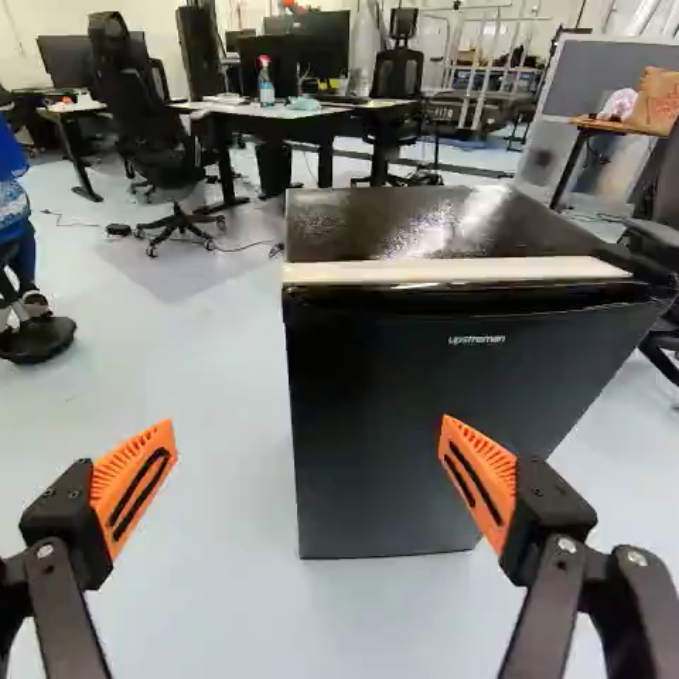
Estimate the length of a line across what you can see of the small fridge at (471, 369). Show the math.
Physical span ≈ 45.0 cm
Edge pixels: (289, 375), (620, 365)
Span in pixels = √((620 − 289)² + (375 − 365)²) = 331 px
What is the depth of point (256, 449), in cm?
113.4
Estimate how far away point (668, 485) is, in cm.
100.9
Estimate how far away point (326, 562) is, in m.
0.869
